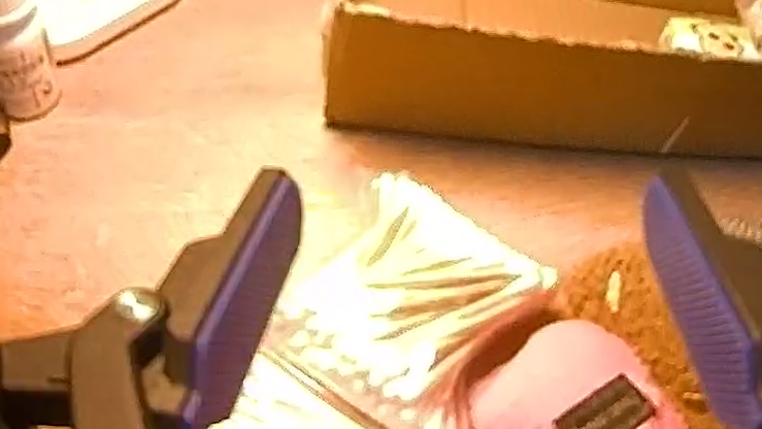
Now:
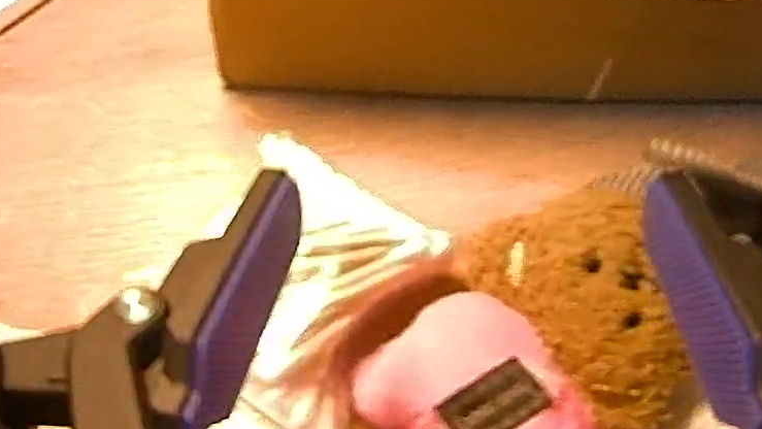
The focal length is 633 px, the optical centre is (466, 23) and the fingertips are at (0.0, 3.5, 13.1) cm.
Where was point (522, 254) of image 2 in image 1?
[620, 282]
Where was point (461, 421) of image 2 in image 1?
out of view
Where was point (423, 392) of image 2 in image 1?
[541, 408]
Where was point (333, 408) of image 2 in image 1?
[457, 426]
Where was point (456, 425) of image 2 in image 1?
out of view
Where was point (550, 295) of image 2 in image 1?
[648, 317]
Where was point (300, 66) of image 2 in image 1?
[404, 110]
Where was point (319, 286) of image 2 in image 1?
[448, 315]
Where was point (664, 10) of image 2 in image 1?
[736, 77]
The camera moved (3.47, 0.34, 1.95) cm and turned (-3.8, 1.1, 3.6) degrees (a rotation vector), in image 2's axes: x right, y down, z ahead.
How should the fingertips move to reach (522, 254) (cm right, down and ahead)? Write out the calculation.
Match in image 1: (620, 282)
Lens distortion: too large to triangulate
Estimated depth ~ 16.3 cm
Right of the camera ~ 1.5 cm
Down from the camera ~ 6.2 cm
From the fingertips = (right, down, depth) - fingertips = (1.5, 6.2, 16.3) - (0.0, 3.5, 13.1) = (1.5, 2.7, 3.2) cm
Between the fingers? no
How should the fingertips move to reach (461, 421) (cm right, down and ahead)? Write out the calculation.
Match in image 1: out of view, so can't triangulate
Estimated depth ~ 13.0 cm
Right of the camera ~ -0.1 cm
Down from the camera ~ 9.5 cm
From the fingertips = (right, down, depth) - fingertips = (-0.1, 9.5, 13.0) - (0.0, 3.5, 13.1) = (-0.1, 6.0, -0.1) cm
Between the fingers? no
